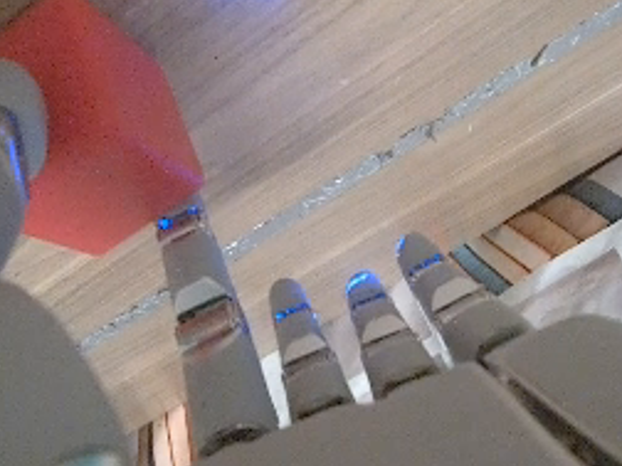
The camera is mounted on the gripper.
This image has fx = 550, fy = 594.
The red block at pixel (87,112) sits 12.0cm from the camera.
The distance from the camera to the point at (107,302) is 28.5cm.
The point at (99,60) sits 12.6cm from the camera.
The distance between the lens and the point at (255,242) is 30.4cm.
The camera depth at the point at (280,213) is 28.7cm.
The camera's distance to the point at (285,265) is greater than its distance to the point at (50,247) by 13.5cm.
